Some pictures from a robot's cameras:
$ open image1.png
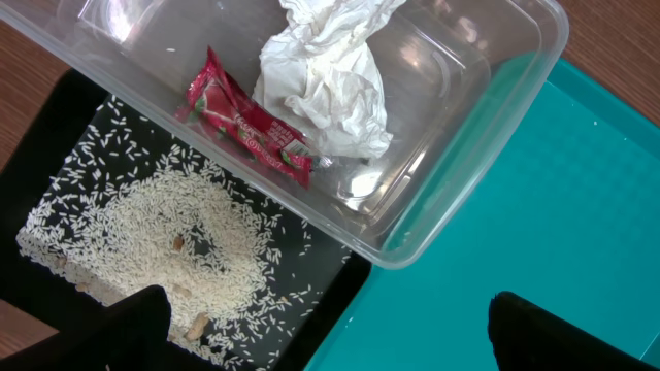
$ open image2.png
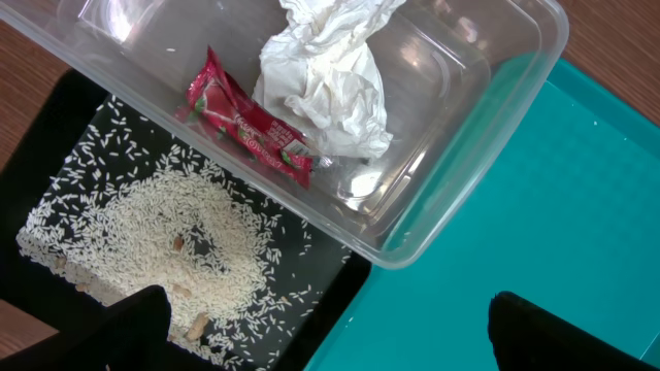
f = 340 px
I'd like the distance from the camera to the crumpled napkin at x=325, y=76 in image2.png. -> 245 mm from the camera.
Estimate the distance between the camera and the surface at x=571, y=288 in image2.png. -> The camera is 317 mm from the surface at x=571, y=288 in image2.png.
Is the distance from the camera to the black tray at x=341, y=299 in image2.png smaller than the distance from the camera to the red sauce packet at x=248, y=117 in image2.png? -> No
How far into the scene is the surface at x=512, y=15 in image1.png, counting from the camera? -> Approximately 202 mm.
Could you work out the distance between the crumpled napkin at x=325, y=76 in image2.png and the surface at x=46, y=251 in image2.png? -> Close to 278 mm.
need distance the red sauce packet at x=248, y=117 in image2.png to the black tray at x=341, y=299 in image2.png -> That's roughly 174 mm.
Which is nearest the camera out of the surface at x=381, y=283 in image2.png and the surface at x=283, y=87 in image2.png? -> The surface at x=283, y=87 in image2.png sits closer.
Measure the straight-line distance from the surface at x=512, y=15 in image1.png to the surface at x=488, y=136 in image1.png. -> Looks like 75 mm.
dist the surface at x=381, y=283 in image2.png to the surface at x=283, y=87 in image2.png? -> Just about 190 mm.
